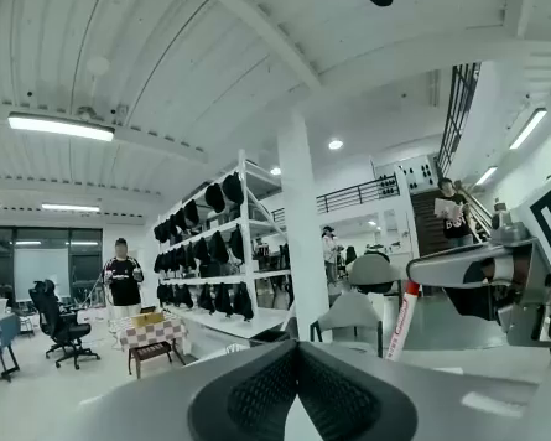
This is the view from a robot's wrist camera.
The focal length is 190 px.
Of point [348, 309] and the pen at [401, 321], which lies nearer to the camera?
The pen at [401, 321]
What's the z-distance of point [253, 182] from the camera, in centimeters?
172.3 cm
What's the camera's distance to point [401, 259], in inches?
101.2 in
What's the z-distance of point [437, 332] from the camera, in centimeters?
111.3 cm
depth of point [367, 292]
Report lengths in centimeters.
153.9 cm
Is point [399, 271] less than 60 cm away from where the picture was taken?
No
